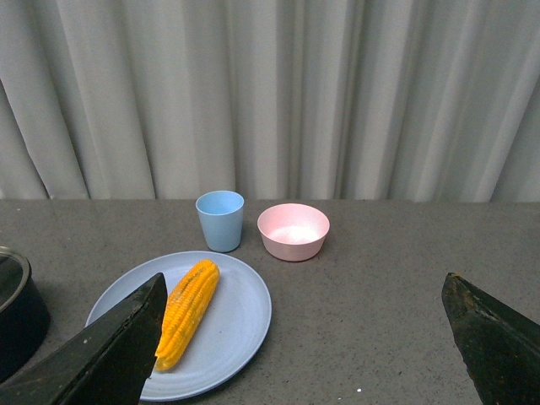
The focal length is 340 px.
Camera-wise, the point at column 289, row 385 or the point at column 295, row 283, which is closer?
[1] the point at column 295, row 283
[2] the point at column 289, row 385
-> [2]
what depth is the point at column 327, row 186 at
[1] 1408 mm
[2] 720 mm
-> [2]
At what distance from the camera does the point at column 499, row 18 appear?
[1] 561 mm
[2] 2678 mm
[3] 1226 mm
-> [1]
